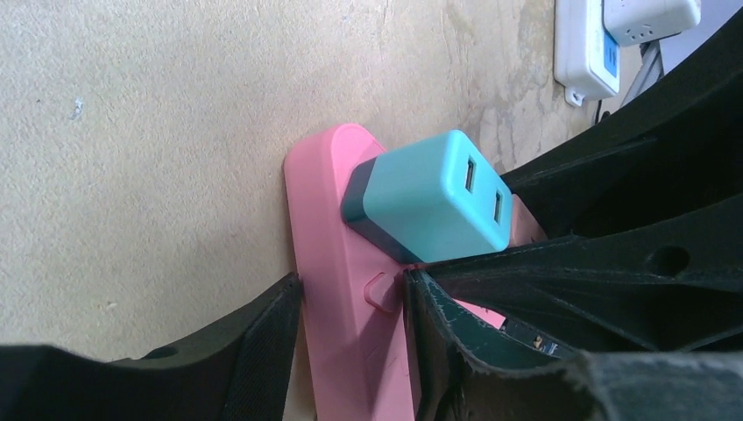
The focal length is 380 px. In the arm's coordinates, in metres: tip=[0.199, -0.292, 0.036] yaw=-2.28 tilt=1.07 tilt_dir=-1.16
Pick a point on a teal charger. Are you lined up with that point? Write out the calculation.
Teal charger: pixel (427, 205)
Where the gripper would land if it went straight down: (357, 275)
Error right in the picture ≈ -0.009 m, ignoring height (the point only appears right of the landing spot because of the viewpoint)
Error up in the picture ≈ 0.025 m
Picture right, in the arm's axes = (cos(yaw), sin(yaw)) = (cos(-2.28), sin(-2.28)) = (-0.651, -0.759)
Picture up, in the arm's axes = (-sin(yaw), cos(yaw)) = (0.759, -0.651)
Move = error right * picture right + error up * picture up = -0.009 * (-0.651, -0.759) + 0.025 * (0.759, -0.651) = (0.025, -0.009) m
Goal = tip + move = (0.199, -0.292) + (0.025, -0.009) = (0.224, -0.301) m
Distance to move = sqrt(0.025^2 + (-0.009)^2) = 0.027 m
Lined up (within 0.02 m)? 0.027 >= 0.02, so no
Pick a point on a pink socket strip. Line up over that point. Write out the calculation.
Pink socket strip: pixel (364, 388)
Where the gripper would land if it went straight down: (357, 275)
Error right in the picture ≈ -0.005 m
Error up in the picture ≈ -0.039 m
Picture right, in the arm's axes = (cos(yaw), sin(yaw)) = (cos(-2.28), sin(-2.28)) = (-0.651, -0.759)
Picture up, in the arm's axes = (-sin(yaw), cos(yaw)) = (0.759, -0.651)
Move = error right * picture right + error up * picture up = -0.005 * (-0.651, -0.759) + (-0.039) * (0.759, -0.651) = (-0.026, 0.029) m
Goal = tip + move = (0.199, -0.292) + (-0.026, 0.029) = (0.173, -0.263) m
Distance to move = sqrt((-0.026)^2 + 0.029^2) = 0.039 m
Lined up already (within 0.02 m)? 0.039 >= 0.02, so no
